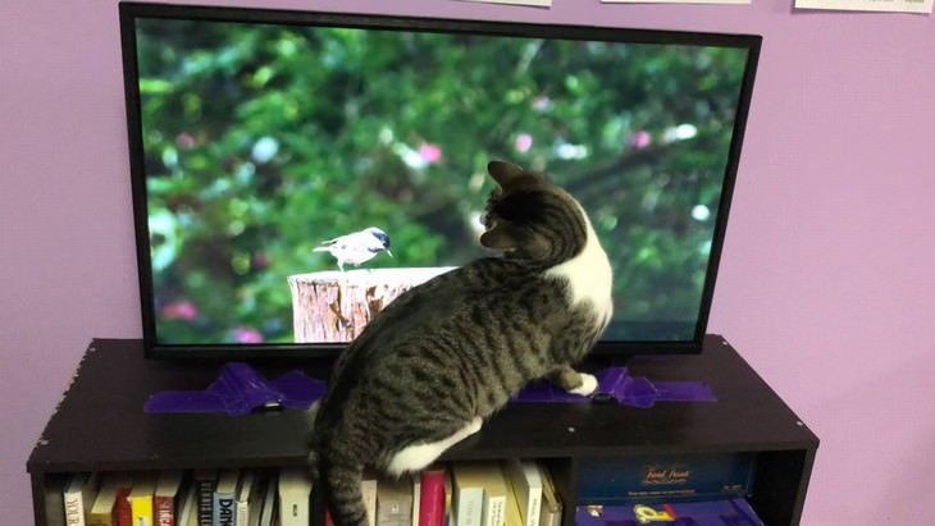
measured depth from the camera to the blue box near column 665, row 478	1.9 m
